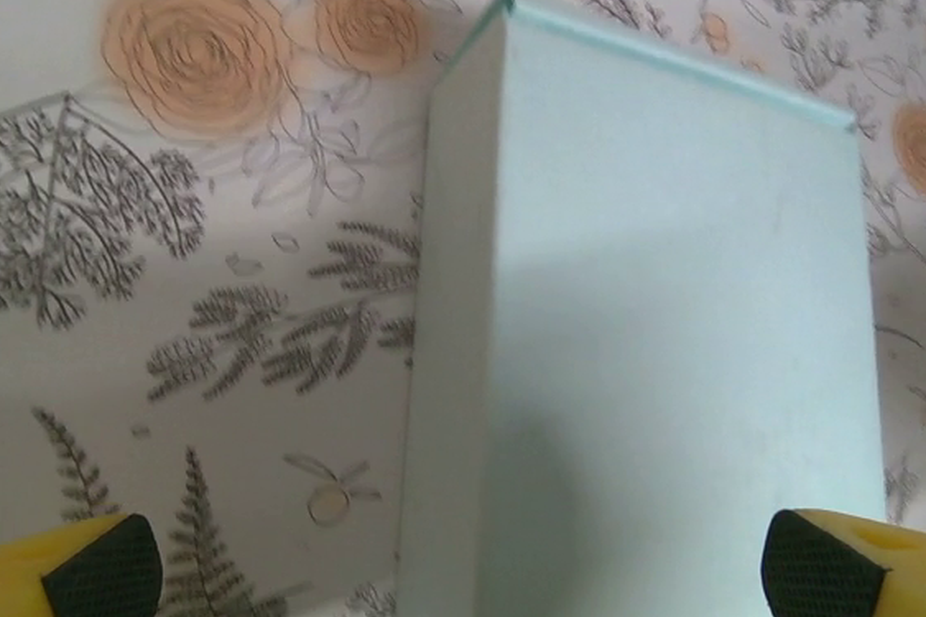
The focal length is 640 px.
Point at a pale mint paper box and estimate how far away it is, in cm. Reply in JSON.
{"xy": [645, 377], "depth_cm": 12.2}
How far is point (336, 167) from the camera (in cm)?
15.0
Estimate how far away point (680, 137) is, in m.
0.14
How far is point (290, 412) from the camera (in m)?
0.14
